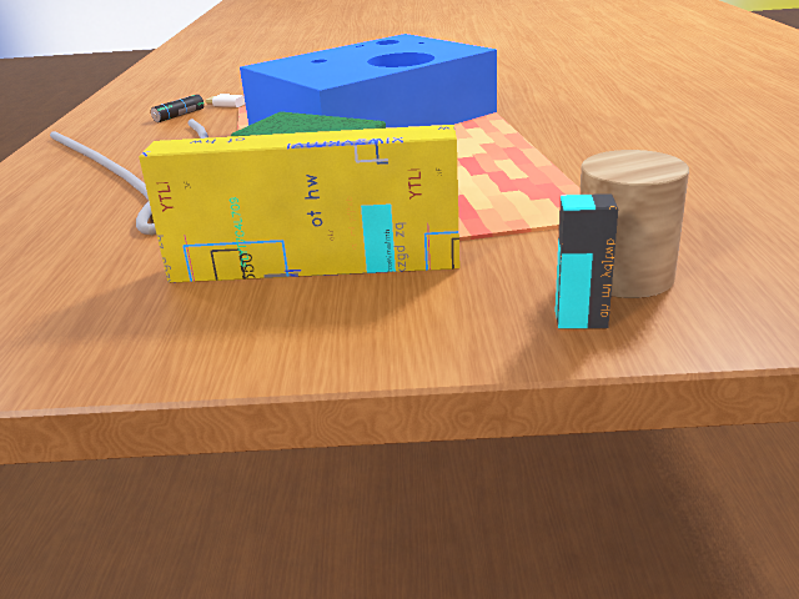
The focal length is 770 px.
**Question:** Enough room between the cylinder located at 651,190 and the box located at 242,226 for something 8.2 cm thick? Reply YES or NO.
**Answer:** NO.

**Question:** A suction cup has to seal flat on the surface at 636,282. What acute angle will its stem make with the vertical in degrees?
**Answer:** 90

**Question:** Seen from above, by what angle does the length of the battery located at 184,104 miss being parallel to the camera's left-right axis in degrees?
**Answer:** 52

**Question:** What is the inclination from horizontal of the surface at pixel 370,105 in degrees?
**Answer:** 90

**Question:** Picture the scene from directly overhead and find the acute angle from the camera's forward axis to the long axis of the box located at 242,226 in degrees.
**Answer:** 88

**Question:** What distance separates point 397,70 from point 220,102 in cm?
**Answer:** 22.2

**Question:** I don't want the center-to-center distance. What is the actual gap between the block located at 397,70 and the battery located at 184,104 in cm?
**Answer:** 9.5

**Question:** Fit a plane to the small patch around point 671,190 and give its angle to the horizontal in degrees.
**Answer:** 90

